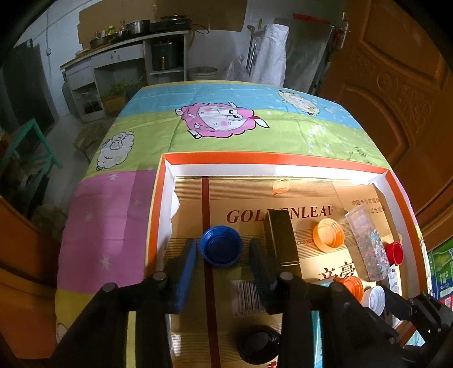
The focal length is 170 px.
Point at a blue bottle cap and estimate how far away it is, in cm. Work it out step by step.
Pixel: (220, 243)
Endpoints: (213, 265), (228, 226)
Span in the image = sqrt((228 - 213)^2 + (265 - 226)^2) = 42 px
Physical span: about 3.0 cm
Distance = focal length * physical span / span in the image = 170 * 3.0 / 42 = 12.1 cm
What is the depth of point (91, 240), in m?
0.118
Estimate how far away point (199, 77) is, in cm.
130.3
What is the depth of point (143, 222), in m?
0.136
